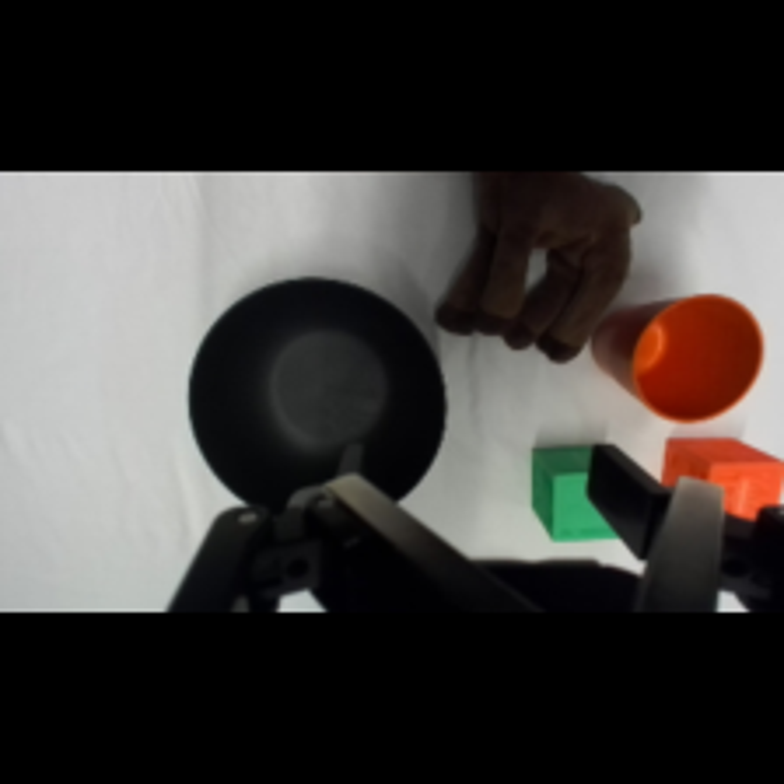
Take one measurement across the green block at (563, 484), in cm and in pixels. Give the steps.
True size ≈ 7.0 cm
Endpoints: (553, 450), (581, 541)
Apparent size = √((581 - 553)² + (541 - 450)²) = 95 px
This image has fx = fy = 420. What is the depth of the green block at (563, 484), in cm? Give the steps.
Depth = focal length × true size / apparent size = 420 × 7.0 / 95 = 30.9 cm
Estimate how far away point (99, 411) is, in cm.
35.7
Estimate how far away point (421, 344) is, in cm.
28.3
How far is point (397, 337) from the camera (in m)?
0.310
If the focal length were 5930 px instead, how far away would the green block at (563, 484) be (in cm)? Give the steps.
Depth = focal length × true size / apparent size = 5930 × 7.0 / 95 = 436.9 cm
